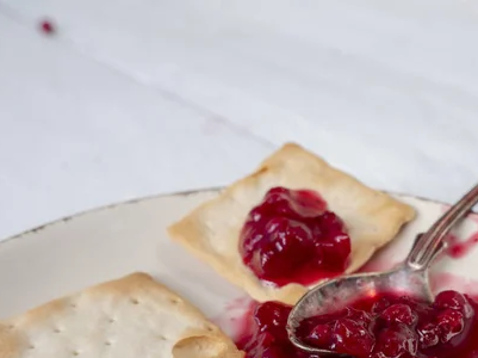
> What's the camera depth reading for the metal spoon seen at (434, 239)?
32.6 cm
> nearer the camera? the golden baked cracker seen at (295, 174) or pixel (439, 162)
the golden baked cracker seen at (295, 174)
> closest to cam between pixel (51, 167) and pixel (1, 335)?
pixel (1, 335)
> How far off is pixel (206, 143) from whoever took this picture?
43.0 cm
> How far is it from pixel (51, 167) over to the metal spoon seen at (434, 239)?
15.2 cm
